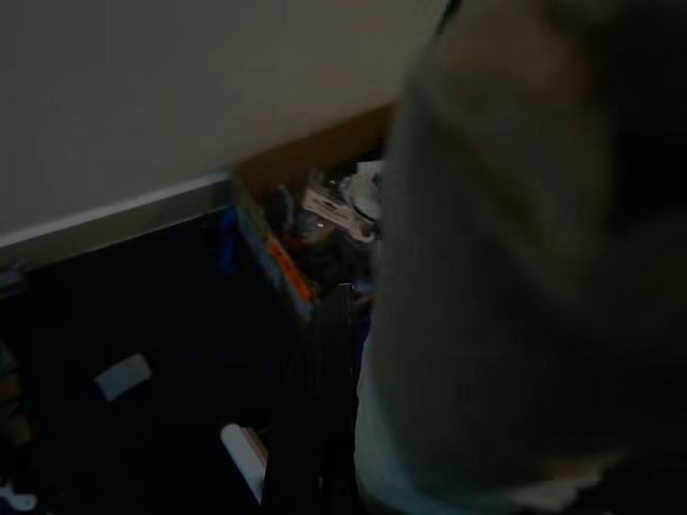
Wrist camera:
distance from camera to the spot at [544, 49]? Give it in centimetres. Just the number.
7.0
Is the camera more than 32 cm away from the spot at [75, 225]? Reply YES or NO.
YES
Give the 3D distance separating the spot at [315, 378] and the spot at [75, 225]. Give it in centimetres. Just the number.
68.1
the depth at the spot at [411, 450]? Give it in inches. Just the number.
2.4
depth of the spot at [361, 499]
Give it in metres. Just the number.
0.063
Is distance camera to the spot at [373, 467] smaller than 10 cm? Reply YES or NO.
YES
